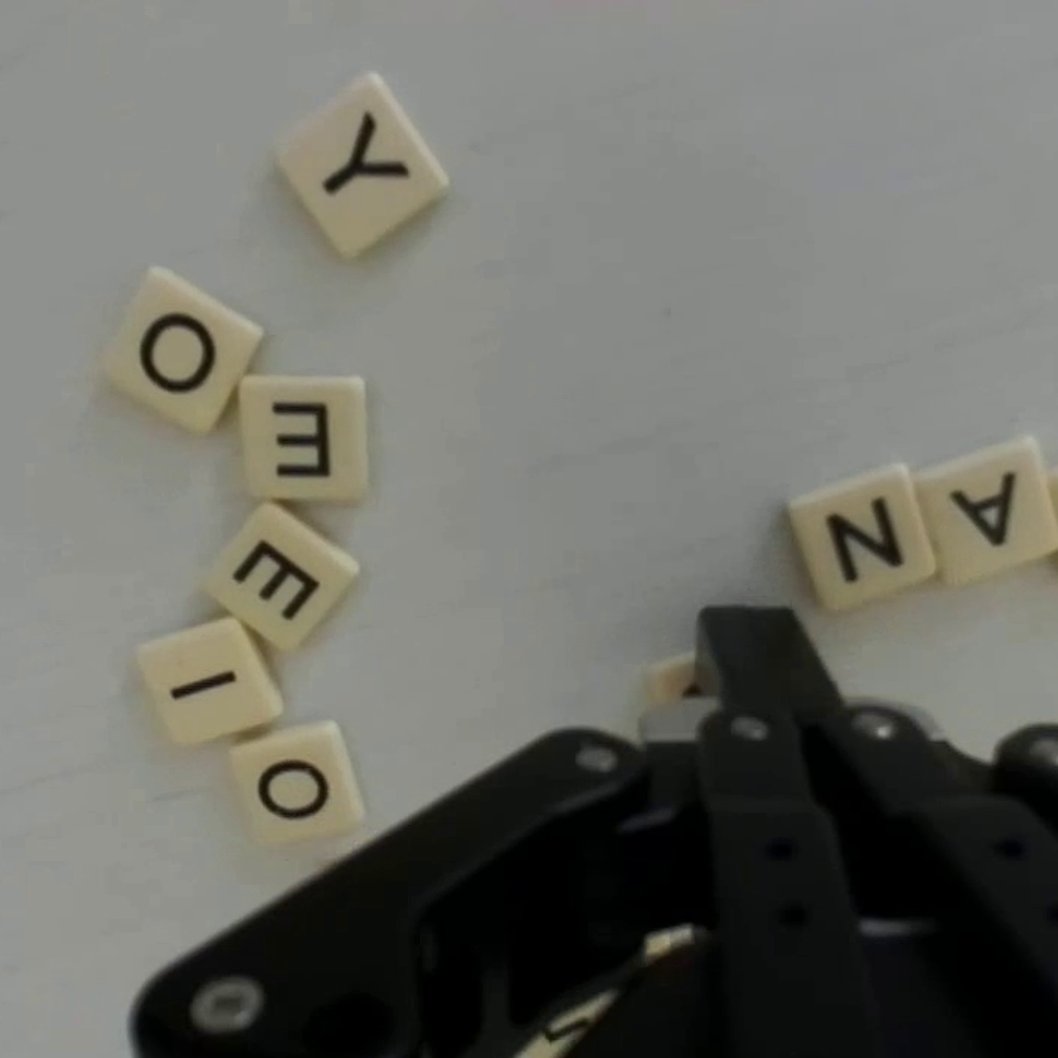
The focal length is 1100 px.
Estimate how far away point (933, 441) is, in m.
0.17
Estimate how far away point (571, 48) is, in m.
0.15
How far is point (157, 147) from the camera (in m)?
0.16
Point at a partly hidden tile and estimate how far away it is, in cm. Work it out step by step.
Location: (302, 413)
Endpoints: (242, 437), (366, 437)
Size in the image = 366 - 242 = 124 px
Real size ≈ 1.9 cm
Distance = focal length · real size / size in the image = 1100 · 1.9 / 124 = 16.9 cm
